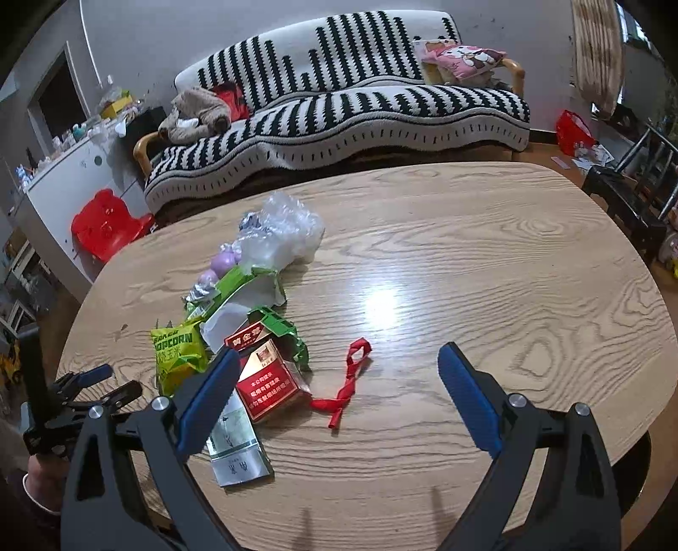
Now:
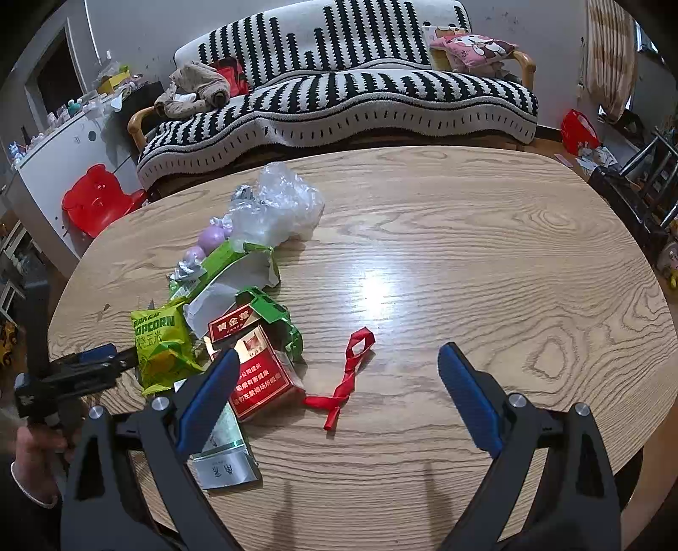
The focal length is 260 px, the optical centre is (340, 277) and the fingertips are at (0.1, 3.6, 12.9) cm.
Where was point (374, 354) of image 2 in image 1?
[371, 361]
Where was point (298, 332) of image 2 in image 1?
[303, 344]
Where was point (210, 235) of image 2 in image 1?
[222, 260]
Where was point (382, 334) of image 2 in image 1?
[378, 343]
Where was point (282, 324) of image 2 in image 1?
[289, 338]
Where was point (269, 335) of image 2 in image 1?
[279, 347]
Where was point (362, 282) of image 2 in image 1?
[361, 298]
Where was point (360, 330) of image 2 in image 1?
[358, 340]
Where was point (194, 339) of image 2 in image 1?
[210, 354]
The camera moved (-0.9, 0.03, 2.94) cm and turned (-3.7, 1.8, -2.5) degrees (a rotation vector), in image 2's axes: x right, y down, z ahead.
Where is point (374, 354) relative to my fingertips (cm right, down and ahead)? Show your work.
In image 1: (371, 361)
Lens distortion: small
Corrected for the turn = (371, 361) rotated by (3.7, -1.8, 2.5) degrees = (359, 344)
Disparity in x = 359 - 374 = -15 px
Pixels from centre = 359 - 340 = 19 px
Depth = (focal length * move right - pixels from centre * move ahead) / disparity = (260 * (-0.9) - 19 * 2.94) / (-15) = (-234 - 55.86) / (-15) = -289.86 / (-15) = 19.3 cm
Right of the camera ~ 2.6 cm
Down from the camera ~ 5.9 cm
From the fingertips = (right, down, depth) - fingertips = (2.6, 5.9, 19.3) - (0.1, 3.6, 12.9) = (2.5, 2.3, 6.4) cm
Would the fingertips close on that exact spot? no
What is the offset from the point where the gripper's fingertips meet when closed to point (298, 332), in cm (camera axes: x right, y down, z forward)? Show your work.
In image 1: (303, 344)
Lens distortion: small
Corrected for the turn = (303, 344) rotated by (3.7, -1.8, 2.5) degrees = (293, 325)
Disparity in y = 325 - 332 = -7 px, too small to triangulate
Depth by eye ~ 19.0 cm
Right of the camera ~ -3.2 cm
Down from the camera ~ 4.1 cm
From the fingertips = (right, down, depth) - fingertips = (-3.2, 4.1, 19.0) - (0.1, 3.6, 12.9) = (-3.3, 0.5, 6.1) cm
Would the fingertips close on that exact spot? no
